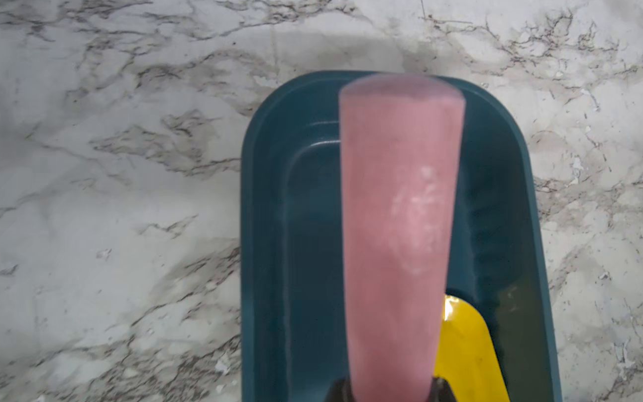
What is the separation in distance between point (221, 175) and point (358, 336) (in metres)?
0.19

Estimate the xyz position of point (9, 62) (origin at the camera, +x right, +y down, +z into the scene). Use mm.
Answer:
(-184, -78, 244)

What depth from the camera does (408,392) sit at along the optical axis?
6.8 cm

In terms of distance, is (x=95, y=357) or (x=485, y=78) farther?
(x=485, y=78)

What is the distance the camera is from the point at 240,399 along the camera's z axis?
216 mm

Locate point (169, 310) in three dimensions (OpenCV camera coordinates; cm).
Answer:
(-8.9, 6.2, 22.3)

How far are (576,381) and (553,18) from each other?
0.985 ft

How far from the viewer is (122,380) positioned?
21.6 cm

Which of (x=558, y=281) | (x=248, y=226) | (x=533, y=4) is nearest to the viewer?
(x=248, y=226)

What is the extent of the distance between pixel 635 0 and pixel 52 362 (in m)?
0.55

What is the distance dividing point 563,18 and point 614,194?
0.532 feet

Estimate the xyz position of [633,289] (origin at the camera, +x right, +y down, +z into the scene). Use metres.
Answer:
(0.268, 0.072, 0.240)

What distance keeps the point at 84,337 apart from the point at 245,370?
4.63 inches

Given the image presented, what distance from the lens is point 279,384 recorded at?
0.21 metres

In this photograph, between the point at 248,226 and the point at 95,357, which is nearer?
the point at 248,226

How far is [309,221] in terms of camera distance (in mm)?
233

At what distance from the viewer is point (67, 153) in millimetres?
237

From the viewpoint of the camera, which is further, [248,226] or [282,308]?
[282,308]

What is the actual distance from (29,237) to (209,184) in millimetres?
98

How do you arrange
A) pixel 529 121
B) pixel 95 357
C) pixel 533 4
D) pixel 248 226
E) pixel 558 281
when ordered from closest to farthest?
pixel 248 226 → pixel 95 357 → pixel 558 281 → pixel 529 121 → pixel 533 4

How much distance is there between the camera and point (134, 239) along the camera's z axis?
0.23 m

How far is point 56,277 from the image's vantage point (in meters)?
0.22

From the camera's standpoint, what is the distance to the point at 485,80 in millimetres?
263
